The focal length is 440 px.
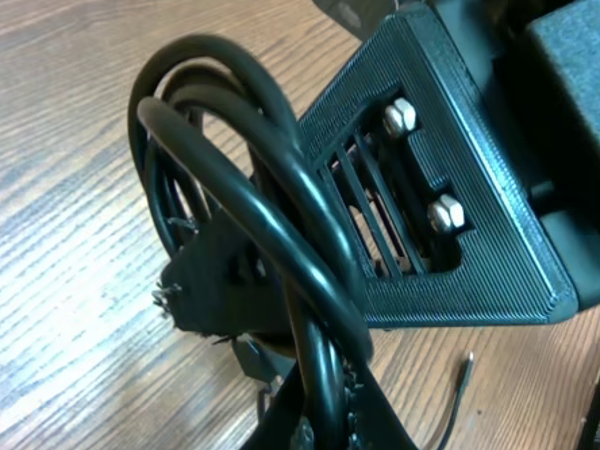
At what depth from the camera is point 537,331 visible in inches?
17.09

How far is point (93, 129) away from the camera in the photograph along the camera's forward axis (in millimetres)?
339

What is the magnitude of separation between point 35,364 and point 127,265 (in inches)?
3.04

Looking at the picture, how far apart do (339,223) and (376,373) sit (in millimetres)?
309

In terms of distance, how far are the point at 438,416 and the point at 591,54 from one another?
356 mm

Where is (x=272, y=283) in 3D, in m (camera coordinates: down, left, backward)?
(0.012, 0.005, -0.089)

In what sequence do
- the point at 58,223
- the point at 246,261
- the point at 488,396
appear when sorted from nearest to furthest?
the point at 246,261 < the point at 58,223 < the point at 488,396

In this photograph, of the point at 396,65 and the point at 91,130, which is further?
the point at 91,130

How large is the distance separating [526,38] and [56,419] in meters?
0.30

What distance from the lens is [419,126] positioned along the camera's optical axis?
3.05 inches

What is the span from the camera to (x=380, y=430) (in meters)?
0.06

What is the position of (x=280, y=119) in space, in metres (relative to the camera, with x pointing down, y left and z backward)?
(-0.018, 0.003, -0.073)

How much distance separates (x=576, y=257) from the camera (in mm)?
69

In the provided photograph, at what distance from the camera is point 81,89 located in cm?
34.7

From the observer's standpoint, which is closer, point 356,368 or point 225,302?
point 356,368

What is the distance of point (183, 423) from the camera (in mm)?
287

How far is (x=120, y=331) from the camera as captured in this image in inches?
11.58

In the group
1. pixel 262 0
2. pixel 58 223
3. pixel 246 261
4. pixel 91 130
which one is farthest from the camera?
pixel 262 0

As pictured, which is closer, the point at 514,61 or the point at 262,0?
the point at 514,61

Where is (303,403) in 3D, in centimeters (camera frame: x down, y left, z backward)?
(2.8, -0.1, -7.0)

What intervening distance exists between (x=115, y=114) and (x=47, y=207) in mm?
90

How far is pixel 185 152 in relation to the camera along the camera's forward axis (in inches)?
2.89
